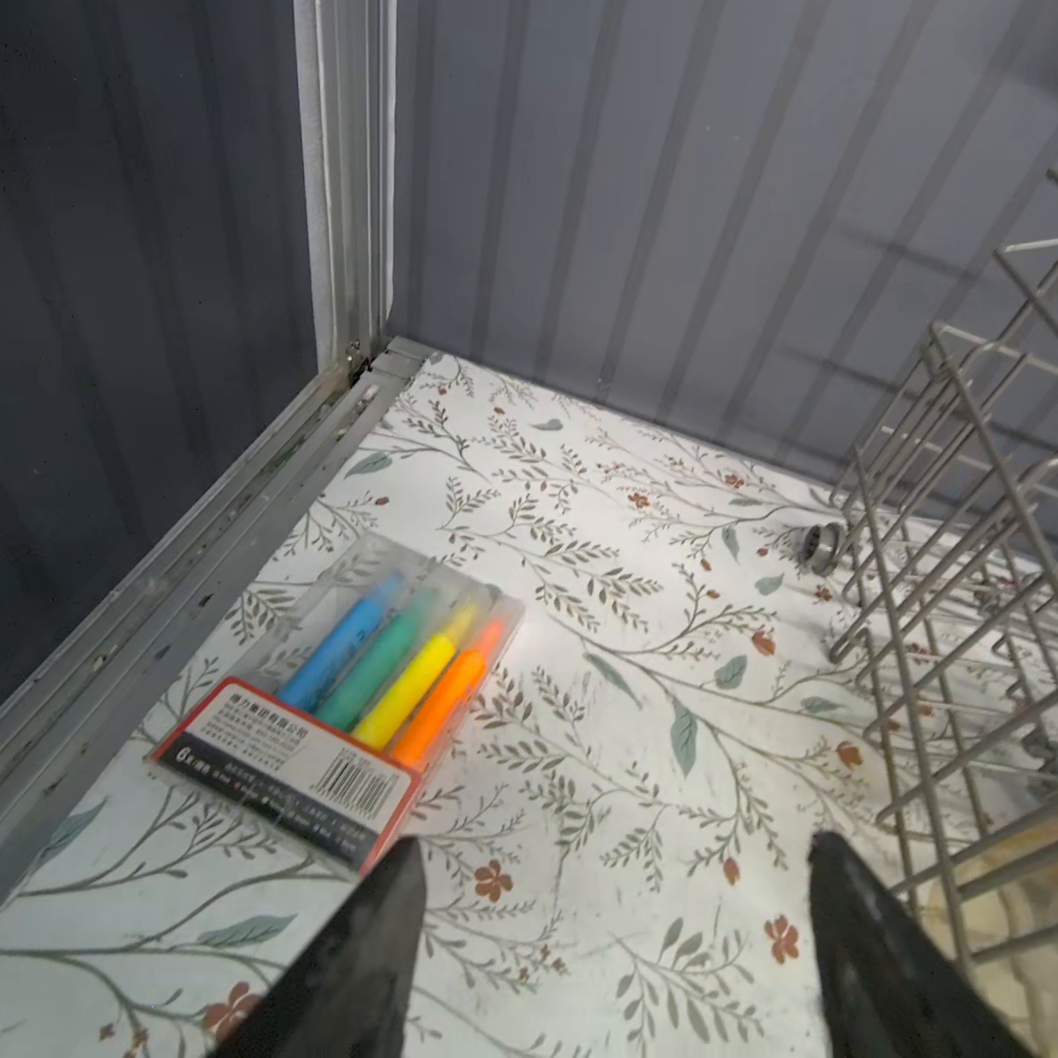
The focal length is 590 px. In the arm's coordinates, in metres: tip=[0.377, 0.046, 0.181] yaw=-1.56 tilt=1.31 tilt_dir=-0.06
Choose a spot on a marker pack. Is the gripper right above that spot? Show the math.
Marker pack: pixel (373, 697)
Where the gripper would land: below the picture
Offset right in the picture: about -0.070 m
Offset up in the picture: about 0.114 m
Picture right, in the arm's axes = (cos(yaw), sin(yaw)) = (cos(-1.56), sin(-1.56)) = (0.011, -1.000)
Picture up, in the arm's axes = (-sin(yaw), cos(yaw)) = (1.000, 0.011)
Move = offset right * picture right + offset up * picture up = -0.070 * (0.011, -1.000) + 0.114 * (1.000, 0.011) = (0.113, 0.071) m
Target = tip + move = (0.377, 0.046) + (0.113, 0.071) = (0.490, 0.117) m
Distance to move = sqrt(0.113^2 + 0.071^2) = 0.133 m
Lined up (within 0.02 m)? 0.133 >= 0.02, so no
